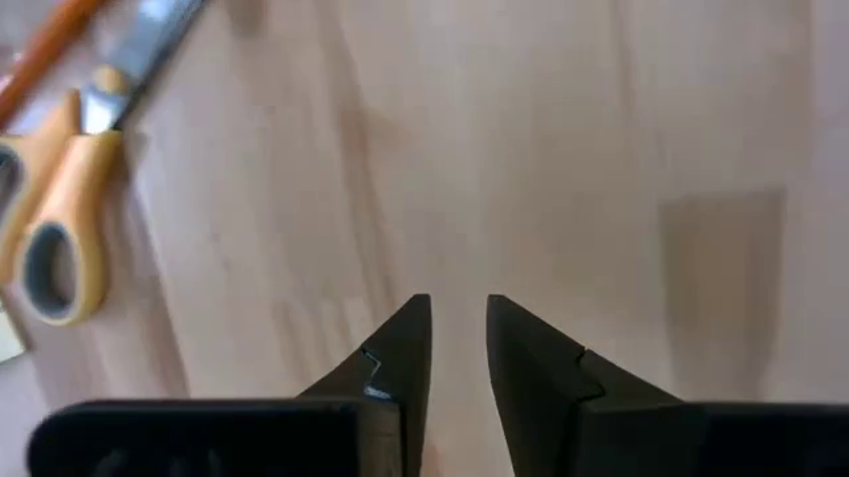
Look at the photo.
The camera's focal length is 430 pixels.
L/R offset from the fingertips to the orange pencil - Left: 15 cm.
hand move to the scissors - Left: 15 cm, then up: 3 cm, then forward: 7 cm.
wrist cam up-down from the tool axis to the orange pencil - Up: 8 cm.
fingertips to the orange pencil along approach axis - 8 cm.
